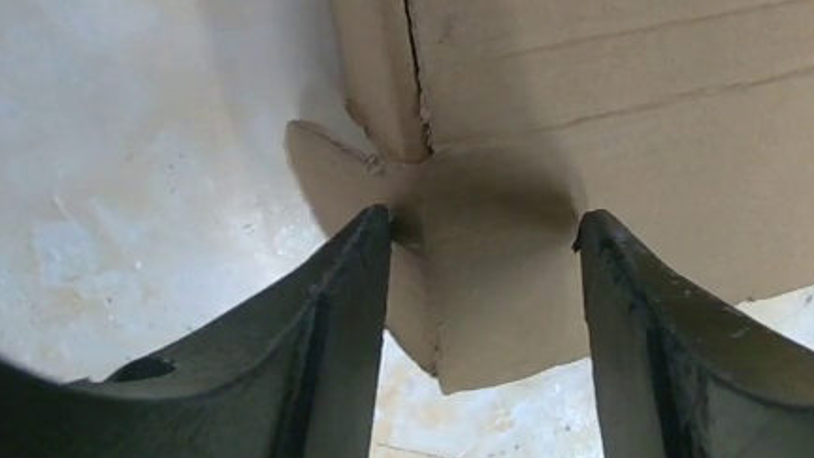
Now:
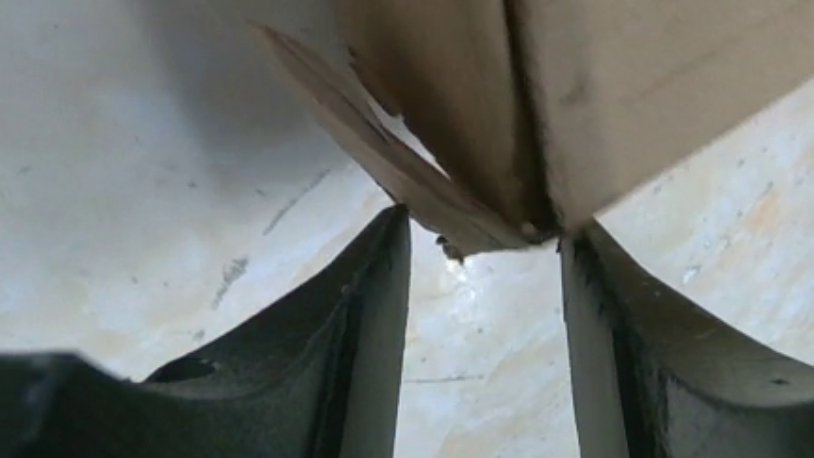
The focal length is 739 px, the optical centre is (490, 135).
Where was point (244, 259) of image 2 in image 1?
hidden
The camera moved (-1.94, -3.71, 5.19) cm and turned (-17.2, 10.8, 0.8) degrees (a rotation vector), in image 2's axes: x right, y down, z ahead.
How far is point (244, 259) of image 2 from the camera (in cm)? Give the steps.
Same point in image 1: hidden, so can't triangulate
Depth ≈ 15.9 cm
